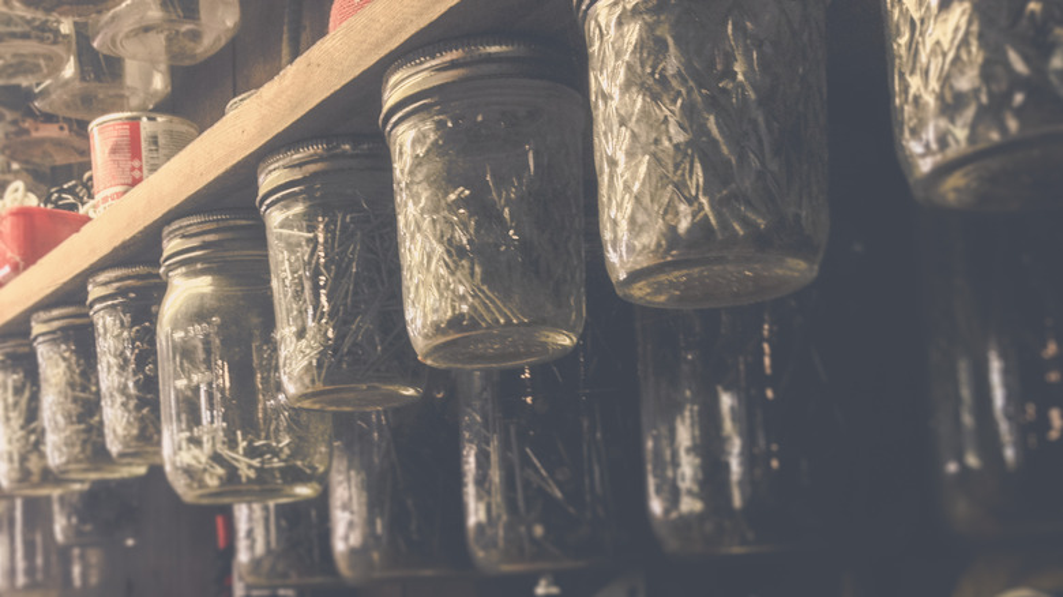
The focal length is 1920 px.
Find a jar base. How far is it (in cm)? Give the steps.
Pixel: (717, 281)
Edges: (616, 289), (818, 270)
Span in the image = √((818 - 616)² + (289 - 270)²) = 203 px
Actual span ≈ 6.9 cm
Depth = focal length × actual span / span in the image = 1920 × 6.9 / 203 = 65.3 cm
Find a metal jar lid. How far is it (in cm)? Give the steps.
Pixel: (473, 67)
Edges: (384, 81), (570, 53)
Span in the image = √((570 - 384)² + (81 - 53)²) = 188 px
Actual span ≈ 7.2 cm
Depth = focal length × actual span / span in the image = 1920 × 7.2 / 188 = 73.5 cm
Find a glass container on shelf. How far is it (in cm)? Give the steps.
Pixel: (489, 201)
Edges: (479, 37), (495, 367)
Span in the image = √((495 - 479)² + (367 - 37)²) = 330 px
Actual span ≈ 12.5 cm
Depth = focal length × actual span / span in the image = 1920 × 12.5 / 330 = 72.7 cm
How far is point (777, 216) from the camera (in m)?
0.625
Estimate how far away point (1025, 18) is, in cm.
55.3
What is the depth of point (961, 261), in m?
0.655
